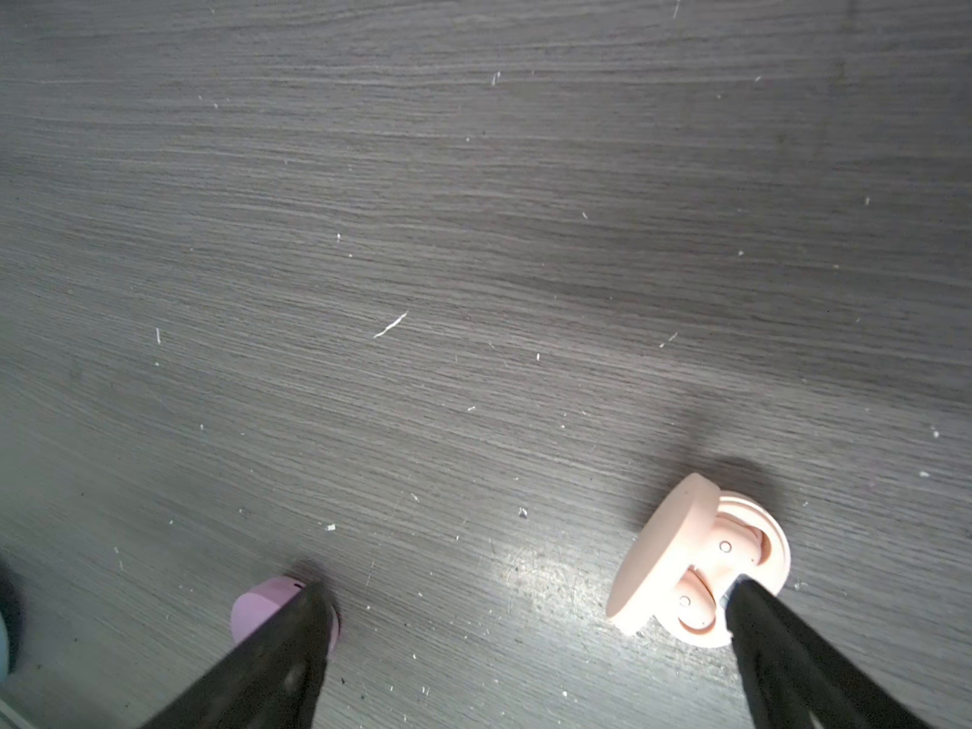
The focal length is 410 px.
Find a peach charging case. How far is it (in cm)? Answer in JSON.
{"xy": [739, 542], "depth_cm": 14.8}
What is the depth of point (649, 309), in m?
0.18
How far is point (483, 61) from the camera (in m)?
0.20
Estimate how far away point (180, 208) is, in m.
0.27
